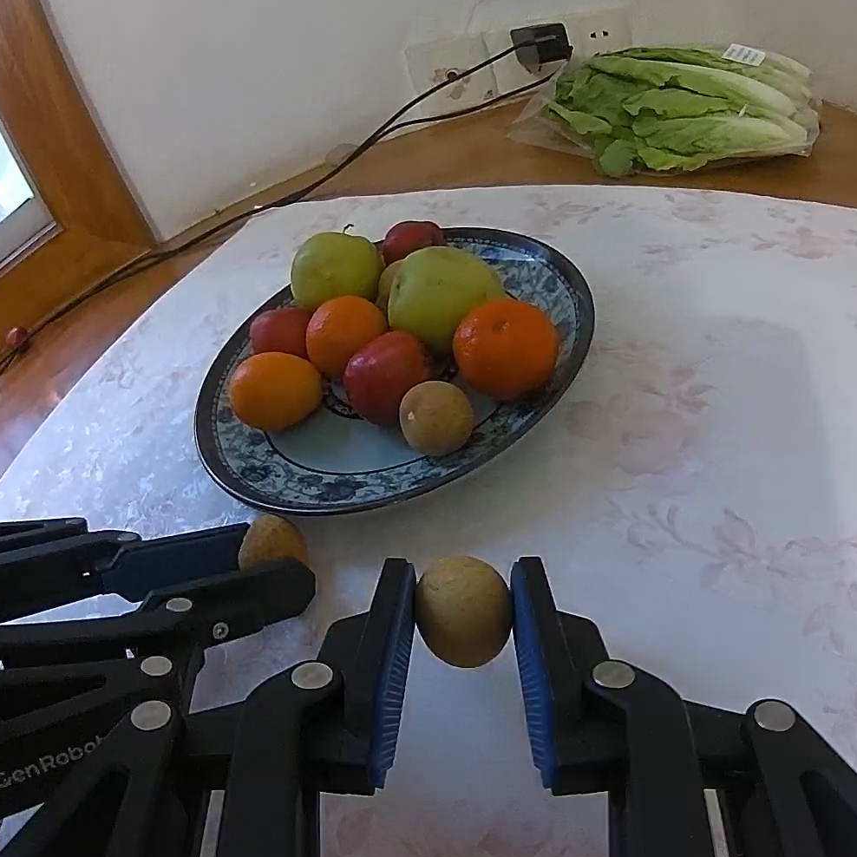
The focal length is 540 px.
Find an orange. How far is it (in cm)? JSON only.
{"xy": [506, 345], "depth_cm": 17.2}
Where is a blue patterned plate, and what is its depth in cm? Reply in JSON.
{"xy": [336, 462], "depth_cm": 19.5}
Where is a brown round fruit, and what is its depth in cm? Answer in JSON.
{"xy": [462, 596], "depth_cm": 11.1}
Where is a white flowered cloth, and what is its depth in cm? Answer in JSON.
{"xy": [828, 470], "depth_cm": 14.6}
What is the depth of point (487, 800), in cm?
11.3
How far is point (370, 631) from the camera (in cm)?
9.1
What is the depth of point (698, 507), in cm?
15.3
